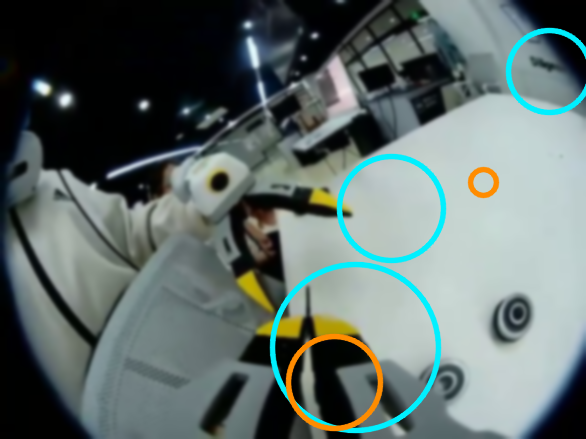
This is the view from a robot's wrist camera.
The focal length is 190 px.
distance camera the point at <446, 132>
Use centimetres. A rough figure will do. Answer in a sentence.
From the viewpoint of this photo, the point at <446, 132> is 38 cm away.
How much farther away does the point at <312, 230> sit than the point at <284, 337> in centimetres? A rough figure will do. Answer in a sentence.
The camera's distance to the point at <312, 230> is greater than its distance to the point at <284, 337> by 31 cm.
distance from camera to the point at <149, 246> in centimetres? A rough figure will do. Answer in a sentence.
The photo places the point at <149, 246> at a depth of 26 cm.
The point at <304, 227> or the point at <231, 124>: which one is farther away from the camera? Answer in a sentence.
Between the point at <304, 227> and the point at <231, 124>, the object deeper in the scene is the point at <231, 124>.
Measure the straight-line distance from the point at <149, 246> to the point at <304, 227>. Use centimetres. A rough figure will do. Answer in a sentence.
The Euclidean distance from the point at <149, 246> to the point at <304, 227> measures 31 cm.
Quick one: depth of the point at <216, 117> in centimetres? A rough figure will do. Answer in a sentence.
The point at <216, 117> appears at a camera distance of 417 cm.
